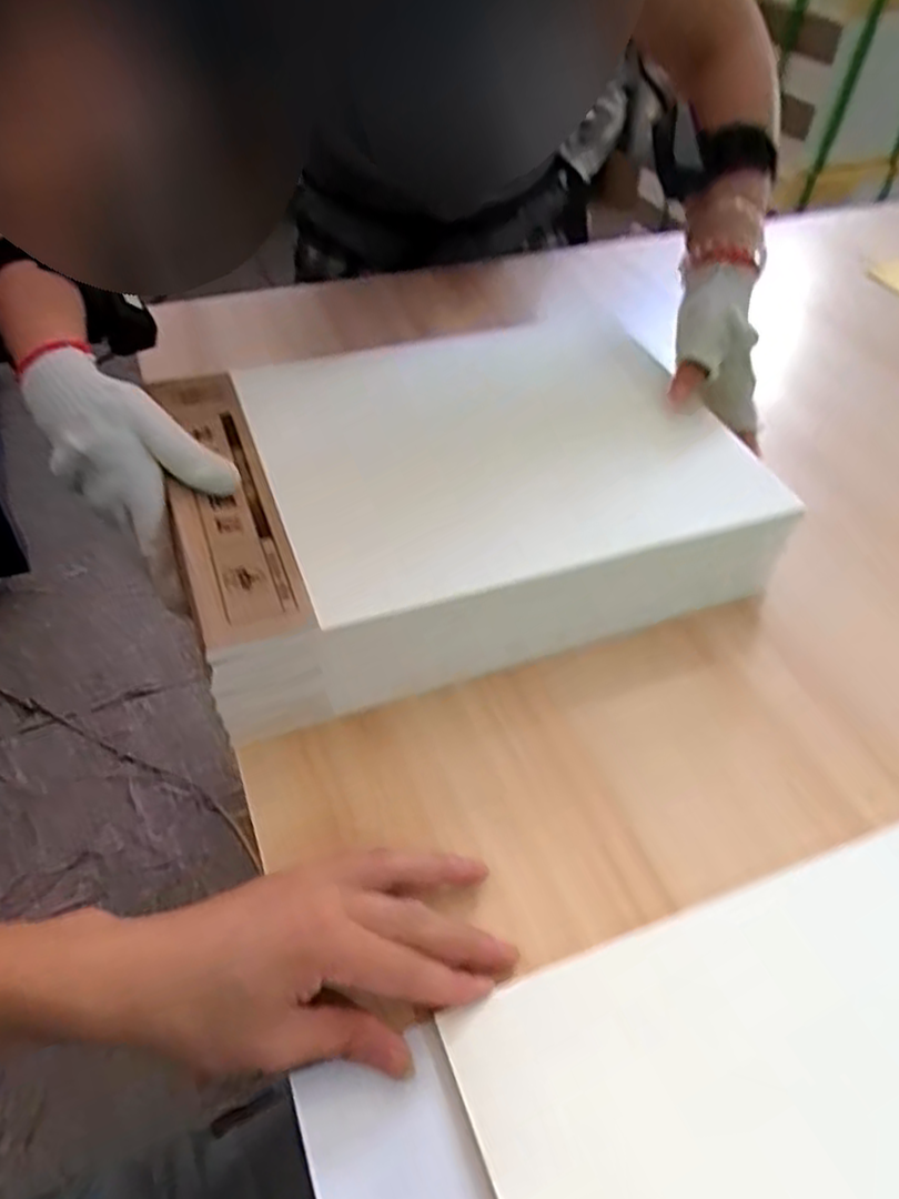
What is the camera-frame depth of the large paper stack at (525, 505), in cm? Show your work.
Edge pixels: (207, 660), (793, 493)
Actual span parallel to the image plane ≈ 42.2 cm
Span in the image = sqrt((793 - 207)^2 + (660 - 493)^2) = 609 px
Focal length ≈ 800 px
Distance from the camera = focal length * actual span / span in the image = 800 * 42.2 / 609 = 55.4 cm
